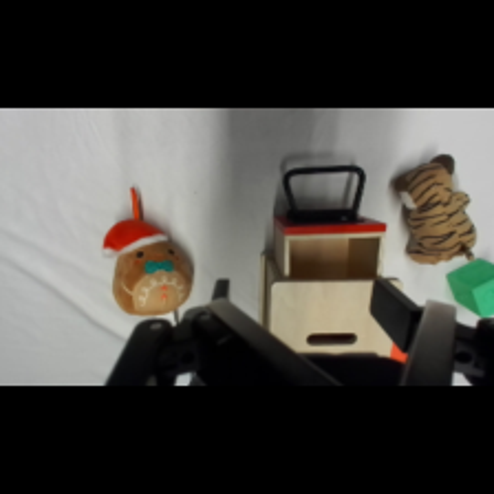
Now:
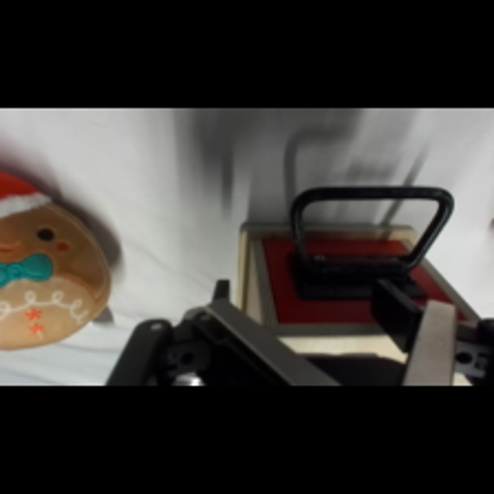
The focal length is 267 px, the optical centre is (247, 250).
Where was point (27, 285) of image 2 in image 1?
[163, 273]
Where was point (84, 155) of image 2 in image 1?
[186, 218]
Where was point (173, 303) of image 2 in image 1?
hidden
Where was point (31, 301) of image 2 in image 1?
[164, 280]
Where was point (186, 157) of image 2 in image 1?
[234, 218]
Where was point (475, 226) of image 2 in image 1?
[395, 251]
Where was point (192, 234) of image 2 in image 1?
[234, 260]
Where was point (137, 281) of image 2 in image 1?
[199, 292]
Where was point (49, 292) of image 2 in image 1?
[171, 277]
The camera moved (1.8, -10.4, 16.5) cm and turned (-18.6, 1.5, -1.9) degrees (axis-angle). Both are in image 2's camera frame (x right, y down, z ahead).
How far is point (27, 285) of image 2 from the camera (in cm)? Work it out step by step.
Match in image 1: (163, 273)
Lens distortion: small
With the camera's turn undone = (163, 273) rotated by (18.6, -1.5, 1.9) degrees = (154, 182)
Disparity in x = 154 - 27 = 127 px
Pixels from centre = 154 - 247 = -93 px
Depth = (focal length * move right - pixels from centre * move ahead) / disparity = (267 * 1.8 - (-93) * 16.5) / 127 = (480.6 - (-1534.5)) / 127 = 2015.1 / 127 = 15.9 cm
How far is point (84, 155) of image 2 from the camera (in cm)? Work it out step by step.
Match in image 1: (186, 218)
Lens distortion: small
With the camera's turn undone = (186, 218) rotated by (18.6, -1.5, 1.9) degrees = (175, 120)
Disparity in x = 175 - 84 = 91 px
Pixels from centre = 175 - 247 = -72 px
Depth = (focal length * move right - pixels from centre * move ahead) / disparity = (267 * 1.8 - (-72) * 16.5) / 91 = (480.6 - (-1188)) / 91 = 1668.6 / 91 = 18.3 cm
